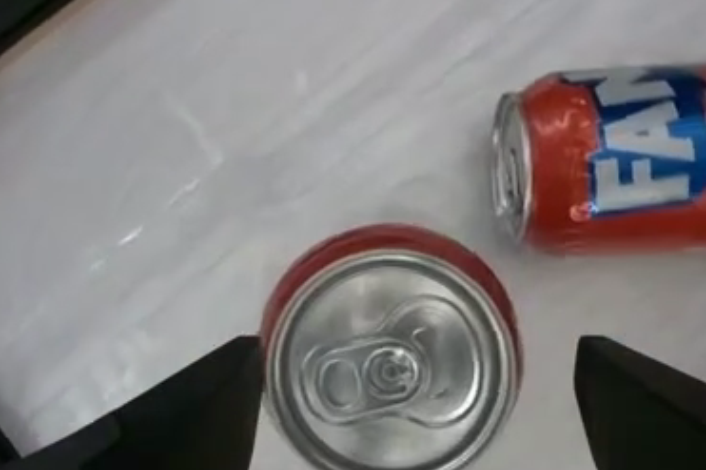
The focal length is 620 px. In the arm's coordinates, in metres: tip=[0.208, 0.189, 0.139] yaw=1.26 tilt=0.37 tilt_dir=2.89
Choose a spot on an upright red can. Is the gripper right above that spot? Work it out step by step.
Upright red can: pixel (392, 362)
Where the gripper would land: (407, 343)
Gap right in the image ≈ -0.003 m
Gap up in the image ≈ -0.004 m
Image right, in the arm's axes = (cos(yaw), sin(yaw)) = (cos(1.26), sin(1.26)) = (0.306, 0.952)
Image up, in the arm's axes = (-sin(yaw), cos(yaw)) = (-0.952, 0.306)
Move = gap right × image right + gap up × image up = -0.003 × (0.306, 0.952) + (-0.004) × (-0.952, 0.306) = (0.003, -0.004) m
Goal = tip + move = (0.208, 0.189) + (0.003, -0.004) = (0.211, 0.185) m
Distance to move = √(0.003² + (-0.004)²) = 0.005 m
Lined up (within 0.02 m)? 0.005 < 0.02, so yes
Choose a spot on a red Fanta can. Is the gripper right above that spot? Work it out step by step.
Red Fanta can: pixel (705, 153)
Where the gripper would land: (407, 343)
Gap right in the image ≈ 0.094 m
Gap up in the image ≈ 0.052 m
Image right, in the arm's axes = (cos(yaw), sin(yaw)) = (cos(1.26), sin(1.26)) = (0.306, 0.952)
Image up, in the arm's axes = (-sin(yaw), cos(yaw)) = (-0.952, 0.306)
Move = gap right × image right + gap up × image up = 0.094 × (0.306, 0.952) + 0.052 × (-0.952, 0.306) = (-0.021, 0.105) m
Goal = tip + move = (0.208, 0.189) + (-0.021, 0.105) = (0.187, 0.294) m
Distance to move = √((-0.021)² + 0.105²) = 0.107 m
Lined up (within 0.02 m)? 0.107 ≥ 0.02, so no
